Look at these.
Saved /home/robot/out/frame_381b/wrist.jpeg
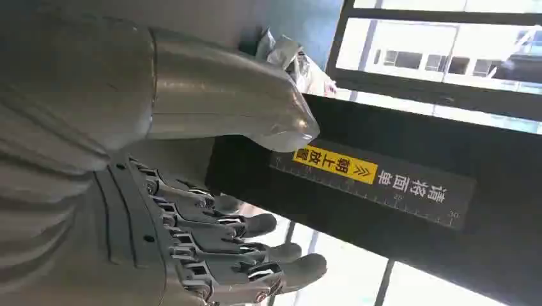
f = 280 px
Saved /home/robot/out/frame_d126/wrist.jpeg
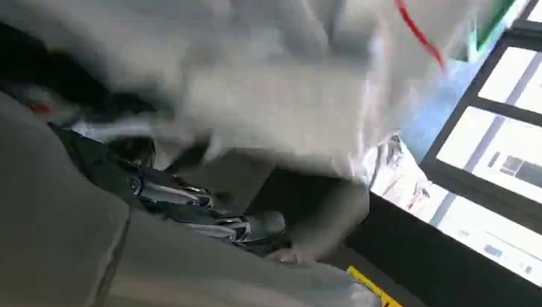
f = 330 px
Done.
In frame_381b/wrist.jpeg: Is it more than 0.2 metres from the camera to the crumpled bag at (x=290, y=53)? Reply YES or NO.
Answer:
YES
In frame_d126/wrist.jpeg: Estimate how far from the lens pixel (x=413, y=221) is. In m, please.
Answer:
Roughly 0.247 metres from the viewpoint.
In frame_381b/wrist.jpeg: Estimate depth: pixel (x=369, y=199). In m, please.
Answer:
Roughly 0.295 metres.
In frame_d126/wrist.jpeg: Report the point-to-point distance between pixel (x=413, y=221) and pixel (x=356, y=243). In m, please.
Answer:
Just about 0.047 metres.
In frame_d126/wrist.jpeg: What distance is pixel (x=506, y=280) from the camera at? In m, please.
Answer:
Its depth is about 0.198 metres.
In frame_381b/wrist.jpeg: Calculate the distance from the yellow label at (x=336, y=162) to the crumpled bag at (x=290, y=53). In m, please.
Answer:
I'd say 0.202 metres.
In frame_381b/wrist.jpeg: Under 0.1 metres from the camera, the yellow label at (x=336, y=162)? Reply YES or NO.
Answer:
NO
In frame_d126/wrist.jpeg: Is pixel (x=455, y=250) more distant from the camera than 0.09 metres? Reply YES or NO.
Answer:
YES
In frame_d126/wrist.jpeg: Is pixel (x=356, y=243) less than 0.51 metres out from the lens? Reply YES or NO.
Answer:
YES
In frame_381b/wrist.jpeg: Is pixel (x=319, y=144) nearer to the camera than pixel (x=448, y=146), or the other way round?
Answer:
Pixel (x=448, y=146) is the nearer one.
